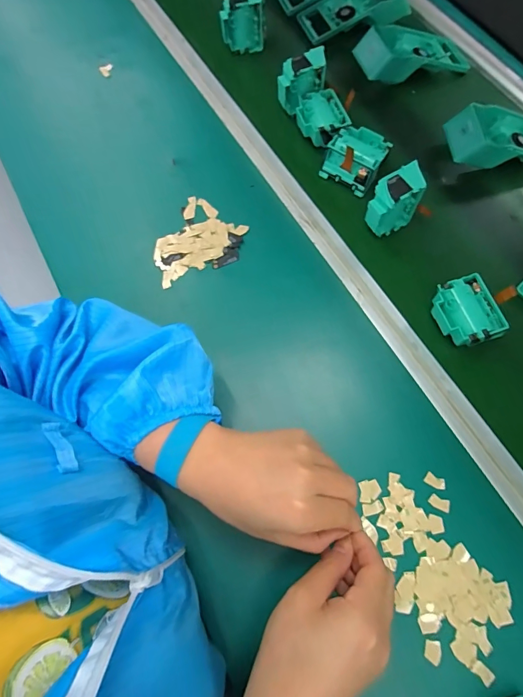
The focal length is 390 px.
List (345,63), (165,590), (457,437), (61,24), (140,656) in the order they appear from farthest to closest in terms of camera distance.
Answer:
(61,24) → (345,63) → (457,437) → (165,590) → (140,656)

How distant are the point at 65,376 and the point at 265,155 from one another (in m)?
0.40

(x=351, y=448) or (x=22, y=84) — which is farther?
(x=22, y=84)

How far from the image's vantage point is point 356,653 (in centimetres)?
25.0

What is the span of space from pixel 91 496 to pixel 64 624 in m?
0.07

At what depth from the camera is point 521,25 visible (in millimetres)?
663

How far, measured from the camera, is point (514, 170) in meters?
0.54

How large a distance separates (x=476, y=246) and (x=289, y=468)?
41.2cm

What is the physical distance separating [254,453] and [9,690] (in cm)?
16.5

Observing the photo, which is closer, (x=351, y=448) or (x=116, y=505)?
(x=116, y=505)

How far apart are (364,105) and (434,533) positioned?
579 millimetres

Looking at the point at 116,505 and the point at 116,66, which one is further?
the point at 116,66

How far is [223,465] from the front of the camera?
0.989 ft

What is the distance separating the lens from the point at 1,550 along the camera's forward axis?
196 millimetres

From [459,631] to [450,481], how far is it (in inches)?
4.91

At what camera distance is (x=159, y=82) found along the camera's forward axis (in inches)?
23.80

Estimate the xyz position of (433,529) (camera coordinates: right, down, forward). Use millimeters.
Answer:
(171, 176, 386)

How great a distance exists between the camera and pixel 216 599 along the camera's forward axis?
390 millimetres

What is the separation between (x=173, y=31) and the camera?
2.148ft

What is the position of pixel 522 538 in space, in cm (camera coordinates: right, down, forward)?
(25.5, 18.3, 37.4)

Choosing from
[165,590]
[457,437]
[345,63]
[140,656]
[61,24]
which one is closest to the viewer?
[140,656]

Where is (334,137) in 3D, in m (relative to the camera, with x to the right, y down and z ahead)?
(0.102, -0.291, 0.511)

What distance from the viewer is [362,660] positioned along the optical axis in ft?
0.83
